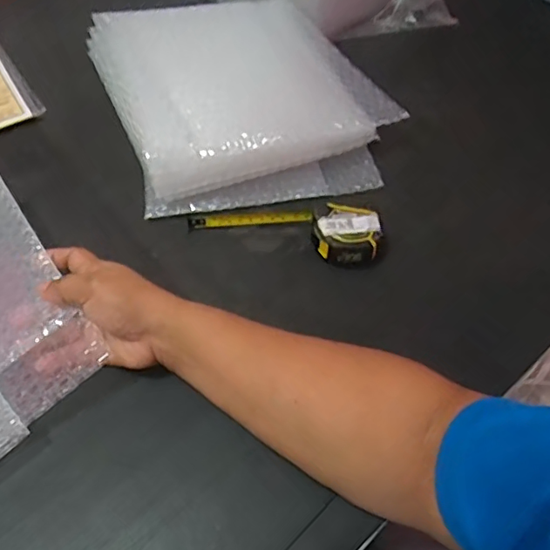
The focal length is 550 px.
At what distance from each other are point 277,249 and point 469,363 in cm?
19.0

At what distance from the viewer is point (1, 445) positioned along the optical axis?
37.0 centimetres

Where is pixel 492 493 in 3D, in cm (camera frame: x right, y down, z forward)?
(11.0, 11.1, 28.2)

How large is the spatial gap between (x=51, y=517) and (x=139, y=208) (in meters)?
0.283

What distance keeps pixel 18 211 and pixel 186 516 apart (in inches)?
11.19

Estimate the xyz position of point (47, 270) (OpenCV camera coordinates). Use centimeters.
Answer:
(-18.2, -0.4, 43.2)

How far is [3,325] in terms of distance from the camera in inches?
16.60

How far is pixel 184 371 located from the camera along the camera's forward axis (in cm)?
39.7

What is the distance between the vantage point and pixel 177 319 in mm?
391

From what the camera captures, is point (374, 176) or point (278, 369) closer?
point (278, 369)

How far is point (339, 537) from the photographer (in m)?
0.356

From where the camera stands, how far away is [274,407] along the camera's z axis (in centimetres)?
35.9

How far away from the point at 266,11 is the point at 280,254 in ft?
1.015

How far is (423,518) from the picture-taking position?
33.3 cm

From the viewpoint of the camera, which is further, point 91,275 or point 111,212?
point 111,212

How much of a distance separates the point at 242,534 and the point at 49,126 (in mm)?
467

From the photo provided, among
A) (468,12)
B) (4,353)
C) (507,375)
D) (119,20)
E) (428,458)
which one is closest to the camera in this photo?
(428,458)

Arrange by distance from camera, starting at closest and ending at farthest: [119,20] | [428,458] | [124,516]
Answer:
[428,458], [124,516], [119,20]

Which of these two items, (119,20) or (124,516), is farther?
(119,20)

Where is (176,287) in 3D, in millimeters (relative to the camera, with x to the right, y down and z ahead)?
(-89, 11, 491)

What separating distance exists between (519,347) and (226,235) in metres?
0.266

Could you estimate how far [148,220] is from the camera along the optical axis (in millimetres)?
520

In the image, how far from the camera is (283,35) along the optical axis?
2.003ft
